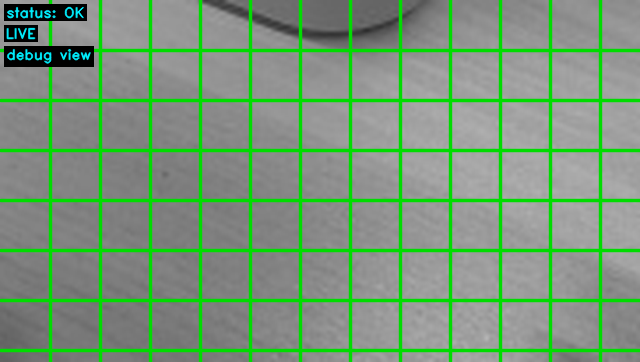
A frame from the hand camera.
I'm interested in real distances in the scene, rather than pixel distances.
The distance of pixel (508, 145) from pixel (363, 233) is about 0.028 metres.
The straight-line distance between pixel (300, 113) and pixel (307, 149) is 0.006 metres.
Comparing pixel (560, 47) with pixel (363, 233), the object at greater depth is pixel (560, 47).
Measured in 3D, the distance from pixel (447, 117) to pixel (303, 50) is 0.025 metres.
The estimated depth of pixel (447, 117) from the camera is 0.124 metres.
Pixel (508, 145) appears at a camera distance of 0.123 metres.
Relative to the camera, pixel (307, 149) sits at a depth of 0.118 metres.
